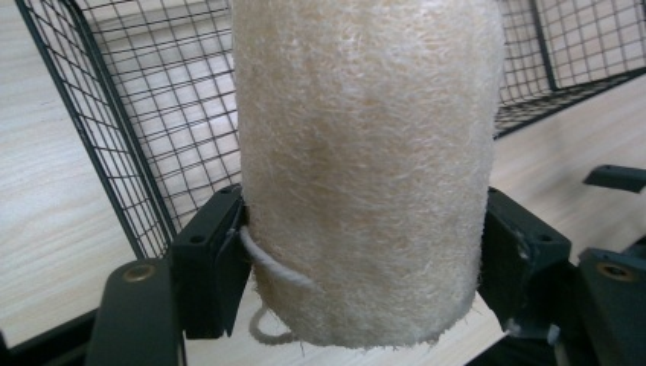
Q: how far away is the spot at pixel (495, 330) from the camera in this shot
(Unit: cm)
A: I'd say 29.9 cm.
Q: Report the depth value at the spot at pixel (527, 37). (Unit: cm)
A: That's 30.8 cm.
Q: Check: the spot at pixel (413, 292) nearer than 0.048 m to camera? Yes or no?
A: No
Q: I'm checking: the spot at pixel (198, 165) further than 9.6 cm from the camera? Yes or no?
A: Yes
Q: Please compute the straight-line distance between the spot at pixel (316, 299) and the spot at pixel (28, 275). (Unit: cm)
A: I get 20.3 cm.
